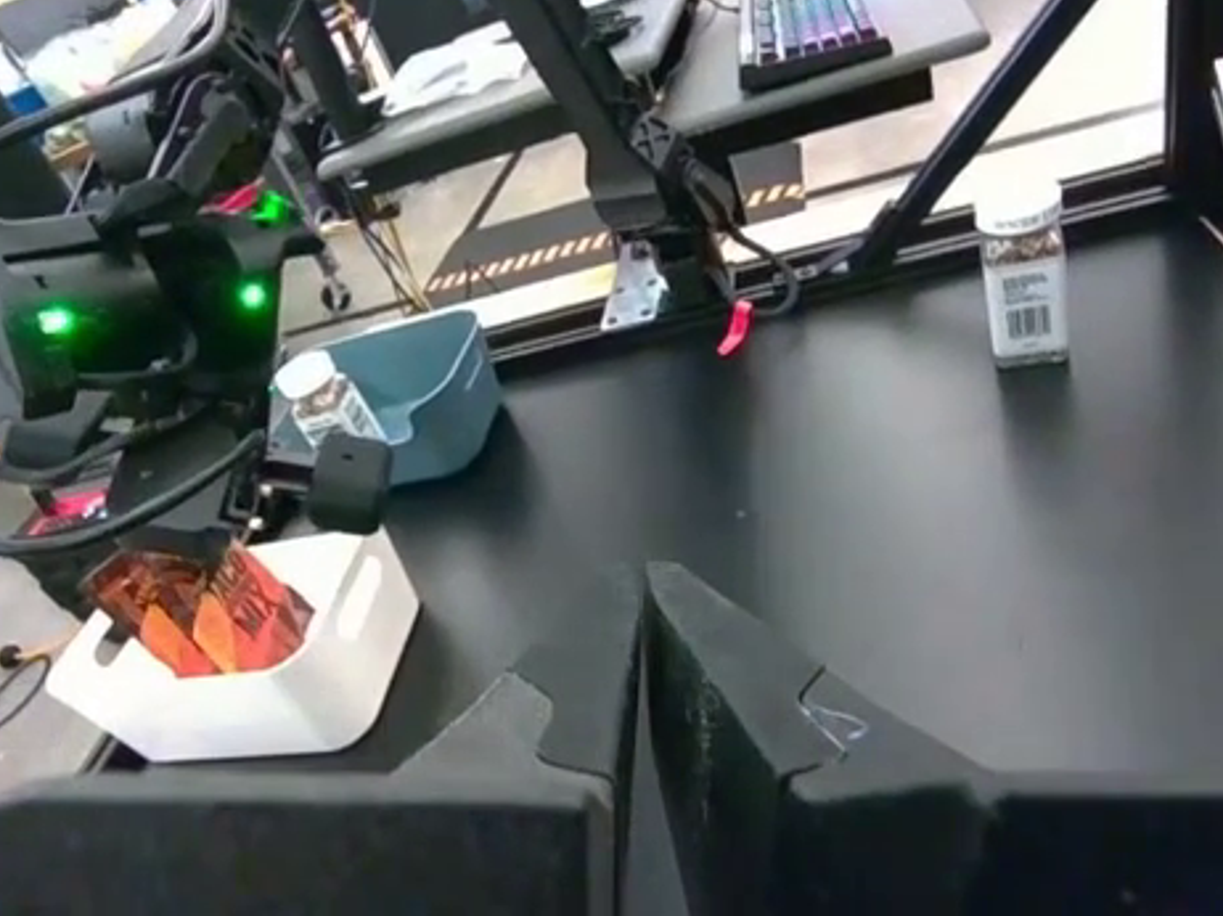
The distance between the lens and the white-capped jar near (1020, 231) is 0.492 m.
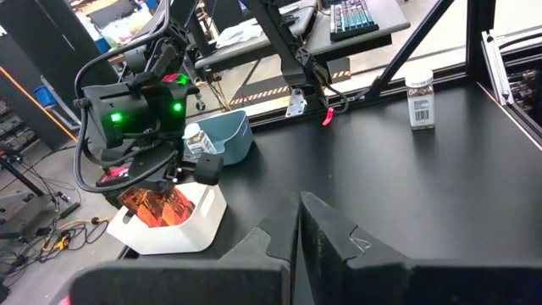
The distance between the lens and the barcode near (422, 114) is 0.520 m.
